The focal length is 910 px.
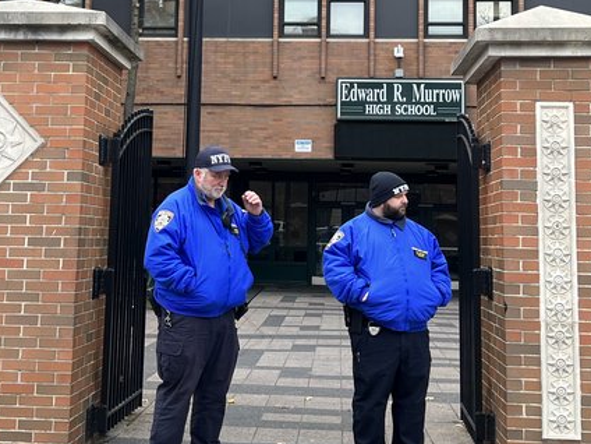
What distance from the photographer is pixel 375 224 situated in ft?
17.6

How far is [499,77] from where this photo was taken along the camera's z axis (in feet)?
18.2

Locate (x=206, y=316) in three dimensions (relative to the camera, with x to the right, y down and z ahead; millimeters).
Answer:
(-496, 514, 5165)

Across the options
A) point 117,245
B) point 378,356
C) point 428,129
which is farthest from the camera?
point 428,129

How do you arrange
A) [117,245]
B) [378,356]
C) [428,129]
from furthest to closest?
[428,129], [117,245], [378,356]

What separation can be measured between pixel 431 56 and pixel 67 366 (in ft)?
46.6

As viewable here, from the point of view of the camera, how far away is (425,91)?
1826cm

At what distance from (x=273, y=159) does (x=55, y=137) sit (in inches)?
528

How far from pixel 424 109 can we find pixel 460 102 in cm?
73

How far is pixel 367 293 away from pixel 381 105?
1338 centimetres

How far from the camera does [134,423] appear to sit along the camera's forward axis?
22.1 ft

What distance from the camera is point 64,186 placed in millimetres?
5503

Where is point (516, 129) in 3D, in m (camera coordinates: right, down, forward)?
(1.30, -0.55, 5.44)

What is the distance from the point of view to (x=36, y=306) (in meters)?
5.50

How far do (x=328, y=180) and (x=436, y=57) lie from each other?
13.8ft

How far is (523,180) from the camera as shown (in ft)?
17.8

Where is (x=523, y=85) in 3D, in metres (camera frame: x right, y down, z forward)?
(1.36, -0.81, 5.44)

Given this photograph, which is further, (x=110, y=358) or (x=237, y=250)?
(x=110, y=358)

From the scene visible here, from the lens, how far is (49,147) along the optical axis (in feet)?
18.1

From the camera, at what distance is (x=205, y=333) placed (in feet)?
16.9

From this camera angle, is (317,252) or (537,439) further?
(317,252)

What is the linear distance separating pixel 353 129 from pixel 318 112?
2.61ft

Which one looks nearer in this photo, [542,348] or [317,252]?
[542,348]
